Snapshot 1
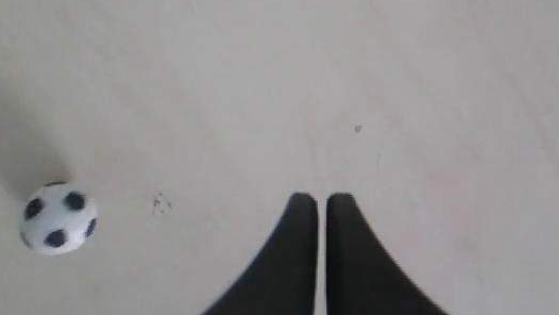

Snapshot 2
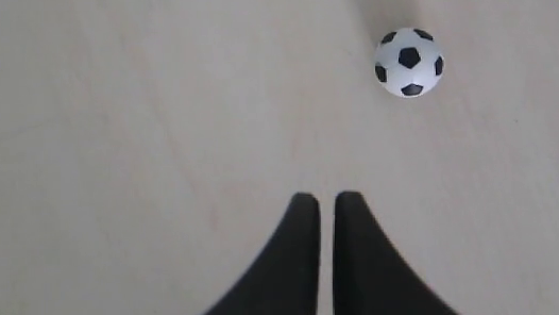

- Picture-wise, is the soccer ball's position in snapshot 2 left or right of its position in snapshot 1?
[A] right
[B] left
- A
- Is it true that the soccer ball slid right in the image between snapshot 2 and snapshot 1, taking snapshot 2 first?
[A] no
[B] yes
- A
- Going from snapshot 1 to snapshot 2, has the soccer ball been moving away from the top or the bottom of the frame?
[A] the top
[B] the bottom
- B
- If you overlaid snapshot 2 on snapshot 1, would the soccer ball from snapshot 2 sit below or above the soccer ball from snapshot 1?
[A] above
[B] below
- A
